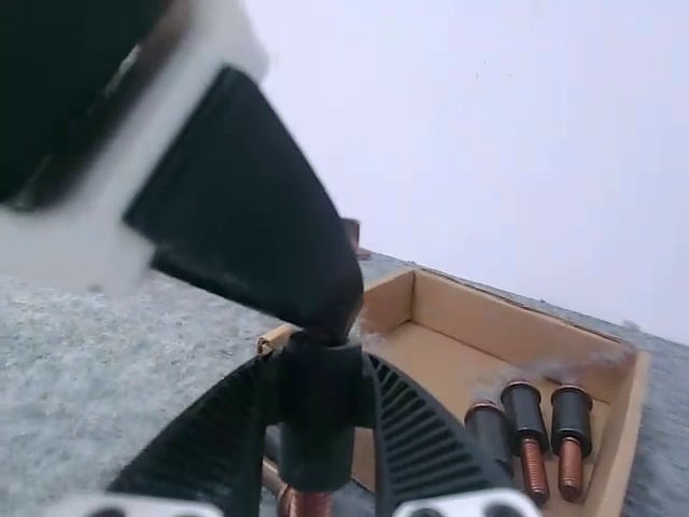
Give the depth of the cardboard box at pixel (x=452, y=344) relative to the camera. Use a full sentence.
The scene depth at the cardboard box at pixel (x=452, y=344) is 0.332 meters.
Work out how far the cardboard box at pixel (x=452, y=344) is from the black sleeve at pixel (x=318, y=405). Use a full sentence.
Going straight from the cardboard box at pixel (x=452, y=344) to the black sleeve at pixel (x=318, y=405) covers 0.232 meters.
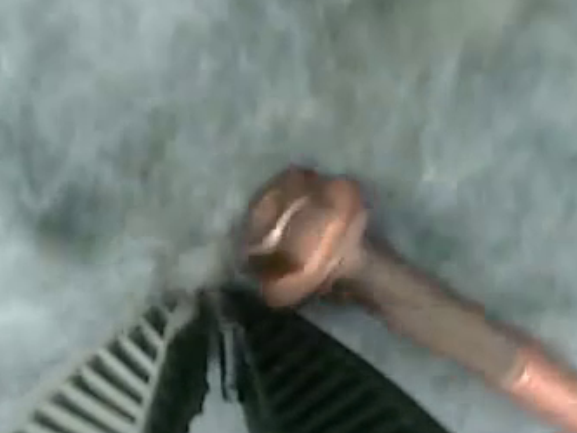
Give the depth of the spot at pixel (x=489, y=79) relative to the camera. Use a full sentence.
The scene depth at the spot at pixel (x=489, y=79) is 0.106 meters.
Work out how far the spot at pixel (x=176, y=280) is from the bolt at pixel (x=430, y=315). Use a full sentence.
Going straight from the spot at pixel (x=176, y=280) to the bolt at pixel (x=430, y=315) covers 0.038 meters.
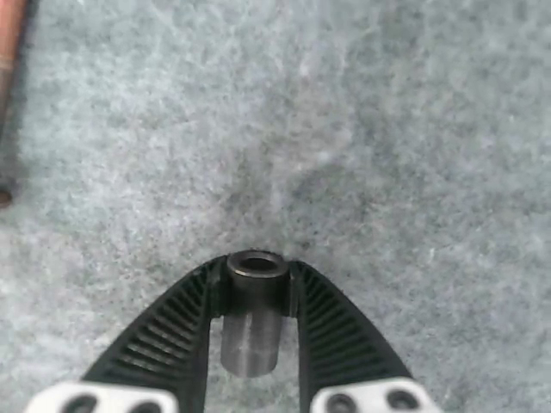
Give the depth of the spot at pixel (x=411, y=289) relative to the camera. Use a full sentence.
The scene depth at the spot at pixel (x=411, y=289) is 0.125 meters.
Work out how far the spot at pixel (x=483, y=374) is from the spot at pixel (x=268, y=151). Use a full sentence.
Going straight from the spot at pixel (x=483, y=374) to the spot at pixel (x=268, y=151) covers 0.105 meters.
